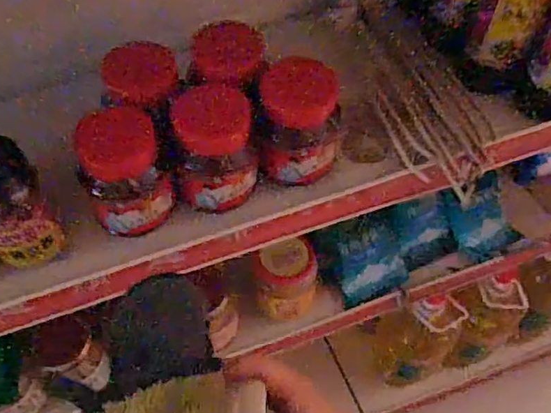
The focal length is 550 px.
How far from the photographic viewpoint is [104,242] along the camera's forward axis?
0.567 m

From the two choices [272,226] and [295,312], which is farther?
[295,312]

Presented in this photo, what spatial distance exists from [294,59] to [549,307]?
1040 millimetres

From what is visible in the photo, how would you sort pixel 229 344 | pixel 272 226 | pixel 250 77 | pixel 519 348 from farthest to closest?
pixel 519 348 → pixel 229 344 → pixel 272 226 → pixel 250 77

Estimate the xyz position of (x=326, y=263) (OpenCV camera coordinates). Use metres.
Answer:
(0.078, 0.091, 0.852)

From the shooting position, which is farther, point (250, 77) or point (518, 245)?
point (518, 245)

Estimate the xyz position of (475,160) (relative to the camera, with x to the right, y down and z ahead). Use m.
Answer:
(0.209, -0.046, 0.598)

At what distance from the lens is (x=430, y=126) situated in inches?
24.92

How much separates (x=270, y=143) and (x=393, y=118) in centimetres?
16.4

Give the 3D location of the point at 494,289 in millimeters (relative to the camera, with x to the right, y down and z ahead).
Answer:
(459, 179, 1167)

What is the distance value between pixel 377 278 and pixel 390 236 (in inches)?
2.78

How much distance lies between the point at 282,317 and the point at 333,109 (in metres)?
0.380

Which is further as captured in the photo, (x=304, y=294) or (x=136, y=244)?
(x=304, y=294)

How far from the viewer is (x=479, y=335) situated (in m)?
1.281

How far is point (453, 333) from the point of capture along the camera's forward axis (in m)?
1.219

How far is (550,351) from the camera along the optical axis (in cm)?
142.0

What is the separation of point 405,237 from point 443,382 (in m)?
0.579

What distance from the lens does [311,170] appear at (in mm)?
559

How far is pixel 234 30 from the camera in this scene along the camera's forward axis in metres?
0.528

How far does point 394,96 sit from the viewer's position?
656mm

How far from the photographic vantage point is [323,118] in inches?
21.46

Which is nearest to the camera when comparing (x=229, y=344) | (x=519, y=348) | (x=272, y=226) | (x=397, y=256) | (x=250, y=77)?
(x=250, y=77)

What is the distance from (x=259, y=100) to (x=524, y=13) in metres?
0.286
